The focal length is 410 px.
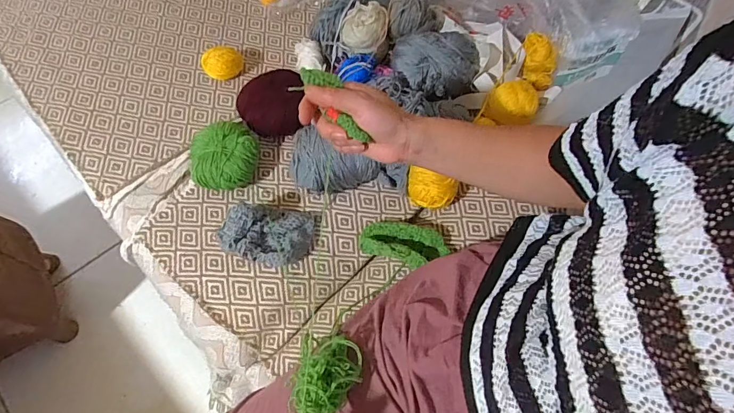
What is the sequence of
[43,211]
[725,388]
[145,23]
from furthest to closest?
[43,211] → [145,23] → [725,388]

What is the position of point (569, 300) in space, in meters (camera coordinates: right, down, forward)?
(0.133, 0.062, 0.273)

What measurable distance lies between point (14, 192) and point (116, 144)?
629 millimetres

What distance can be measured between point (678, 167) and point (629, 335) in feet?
0.313

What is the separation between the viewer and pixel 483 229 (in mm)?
565

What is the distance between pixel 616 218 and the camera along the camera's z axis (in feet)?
0.862

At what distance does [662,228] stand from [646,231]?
10 millimetres

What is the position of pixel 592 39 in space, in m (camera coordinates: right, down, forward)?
(0.344, -0.255, 0.632)

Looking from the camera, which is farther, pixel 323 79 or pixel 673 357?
pixel 323 79

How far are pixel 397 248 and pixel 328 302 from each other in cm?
11.8

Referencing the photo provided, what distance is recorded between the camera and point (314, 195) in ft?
1.914

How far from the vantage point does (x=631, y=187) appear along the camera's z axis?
25.1 cm

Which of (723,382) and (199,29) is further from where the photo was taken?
(199,29)

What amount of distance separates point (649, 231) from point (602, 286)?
0.135 feet

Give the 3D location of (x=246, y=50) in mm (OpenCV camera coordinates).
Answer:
(-200, -259, 690)

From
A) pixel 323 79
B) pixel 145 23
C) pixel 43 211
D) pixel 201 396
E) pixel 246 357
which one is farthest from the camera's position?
pixel 43 211

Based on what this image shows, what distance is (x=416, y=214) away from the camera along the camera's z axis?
0.594 metres

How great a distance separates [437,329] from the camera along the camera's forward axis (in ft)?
1.405

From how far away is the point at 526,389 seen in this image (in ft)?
1.099

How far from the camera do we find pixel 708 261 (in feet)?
0.667

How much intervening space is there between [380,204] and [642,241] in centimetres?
38.4

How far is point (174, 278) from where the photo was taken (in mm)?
531

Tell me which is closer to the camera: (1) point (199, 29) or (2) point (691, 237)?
(2) point (691, 237)
